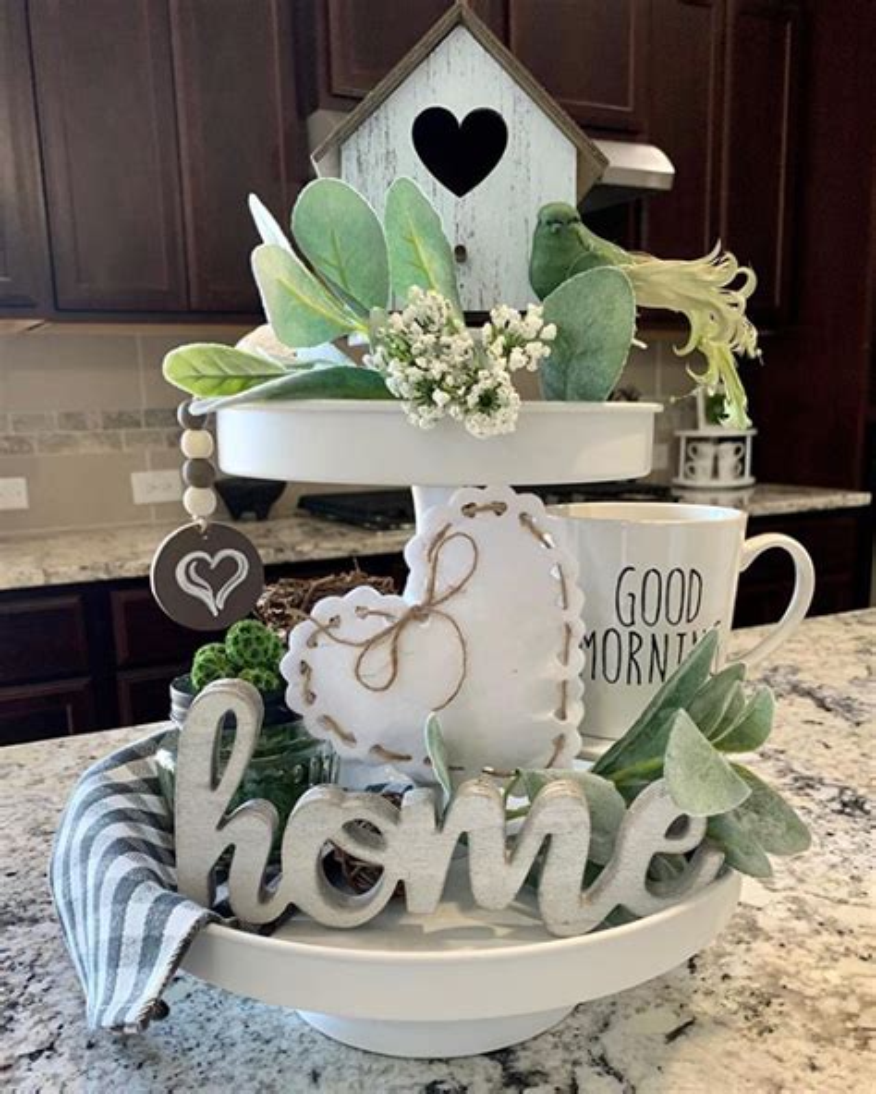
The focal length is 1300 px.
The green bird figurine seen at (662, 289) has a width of 4.7 centimetres.
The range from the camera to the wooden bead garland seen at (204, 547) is 73.6 centimetres.
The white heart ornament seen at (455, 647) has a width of 15.3 centimetres.
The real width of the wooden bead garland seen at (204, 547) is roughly 5.5 centimetres.
